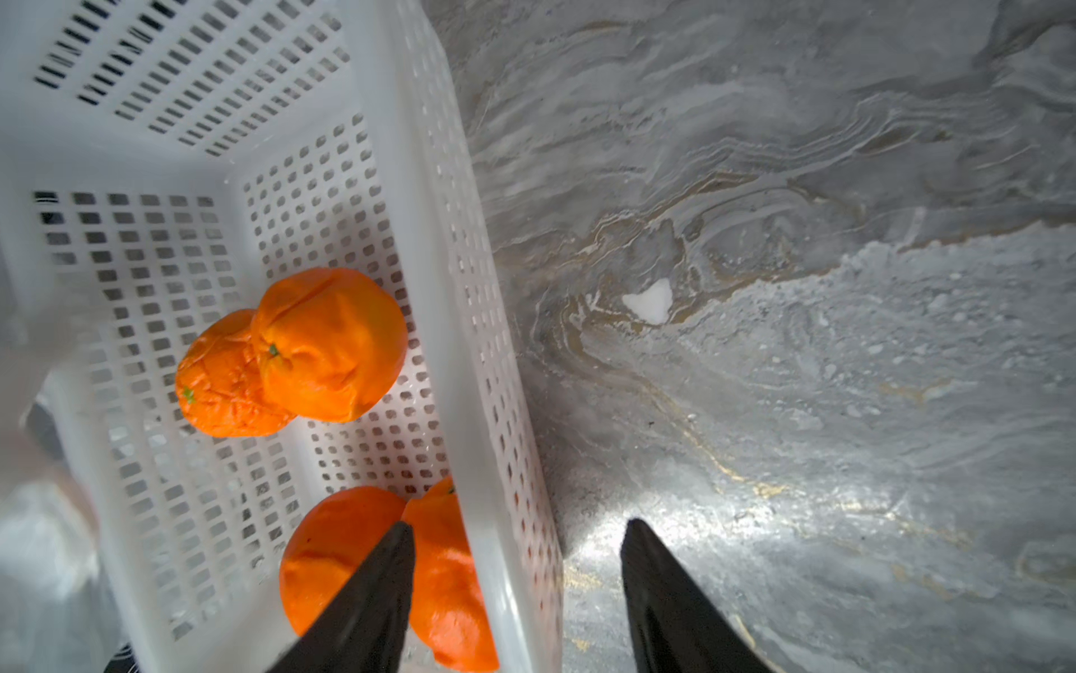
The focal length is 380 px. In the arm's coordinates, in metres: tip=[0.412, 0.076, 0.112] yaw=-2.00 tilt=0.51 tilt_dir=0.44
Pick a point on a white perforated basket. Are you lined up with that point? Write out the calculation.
White perforated basket: at (233, 143)
Spot straight below the gripper: (603, 411)
Gap right in the image ≈ -0.230 m
Gap up in the image ≈ 0.135 m
Image right, in the arm's axes = (cos(yaw), sin(yaw)) = (cos(-2.00), sin(-2.00)) = (-0.416, -0.909)
Image up, in the arm's axes = (-sin(yaw), cos(yaw)) = (0.909, -0.416)
Move = gap right · image right + gap up · image up = -0.230 · (-0.416, -0.909) + 0.135 · (0.909, -0.416) = (0.218, 0.153) m
Target = tip + move = (0.412, 0.076) + (0.218, 0.153) = (0.630, 0.229) m
Length of the move = √(0.218² + 0.153²) = 0.266 m
Lined up (within 0.02 m)? 0.266 ≥ 0.02, so no
